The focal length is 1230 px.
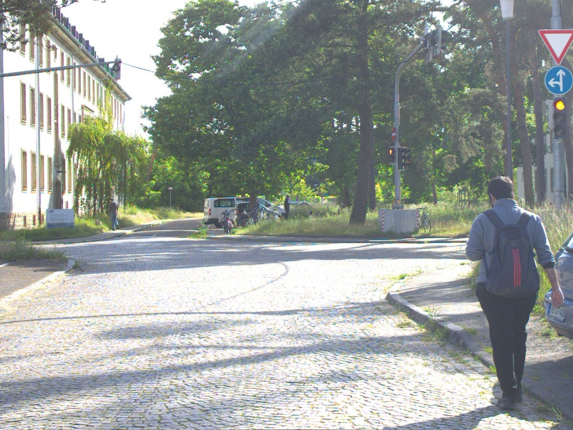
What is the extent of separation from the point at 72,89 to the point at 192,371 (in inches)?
2709

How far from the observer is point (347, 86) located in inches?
2040

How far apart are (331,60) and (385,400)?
4531 centimetres

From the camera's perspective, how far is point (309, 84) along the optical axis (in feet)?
179

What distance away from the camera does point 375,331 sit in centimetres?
1437

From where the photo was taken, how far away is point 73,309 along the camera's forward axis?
17598 mm

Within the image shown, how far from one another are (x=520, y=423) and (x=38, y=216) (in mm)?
57110

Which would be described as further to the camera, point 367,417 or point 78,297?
point 78,297

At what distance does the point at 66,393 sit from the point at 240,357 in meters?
2.68

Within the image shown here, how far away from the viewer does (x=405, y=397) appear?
9.52 meters

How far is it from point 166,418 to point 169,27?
62913 millimetres

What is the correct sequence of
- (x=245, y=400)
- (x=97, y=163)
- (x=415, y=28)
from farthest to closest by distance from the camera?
(x=97, y=163), (x=415, y=28), (x=245, y=400)

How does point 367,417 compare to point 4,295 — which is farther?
point 4,295

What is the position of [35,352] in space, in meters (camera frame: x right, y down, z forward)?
(-2.56, 1.39, 12.49)

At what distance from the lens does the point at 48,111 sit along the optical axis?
6751cm

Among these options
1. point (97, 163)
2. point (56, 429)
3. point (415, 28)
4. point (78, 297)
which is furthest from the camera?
point (97, 163)

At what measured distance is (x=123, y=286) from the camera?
22.4 metres

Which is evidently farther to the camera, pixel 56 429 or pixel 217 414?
pixel 217 414

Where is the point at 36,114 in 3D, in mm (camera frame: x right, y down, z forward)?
(-13001, -5184, 63818)

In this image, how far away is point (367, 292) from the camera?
20.7m

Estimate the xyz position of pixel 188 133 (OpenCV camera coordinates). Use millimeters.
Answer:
(-5291, -4387, 66297)

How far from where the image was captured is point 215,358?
11773 mm

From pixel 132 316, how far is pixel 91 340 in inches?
105
